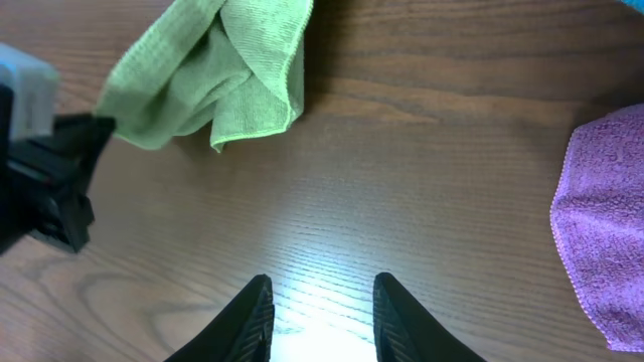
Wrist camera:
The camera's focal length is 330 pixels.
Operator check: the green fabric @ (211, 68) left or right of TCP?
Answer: Left
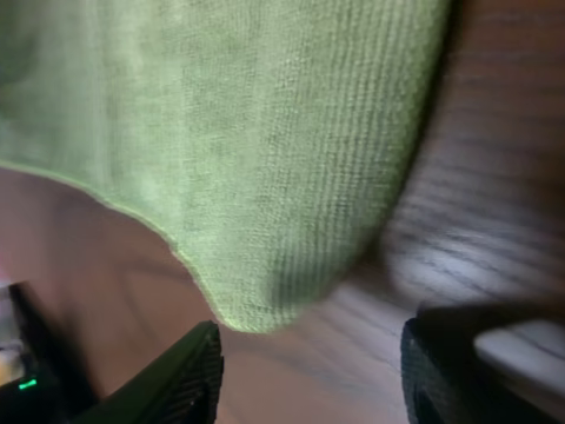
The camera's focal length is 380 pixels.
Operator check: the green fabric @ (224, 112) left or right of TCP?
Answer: Left
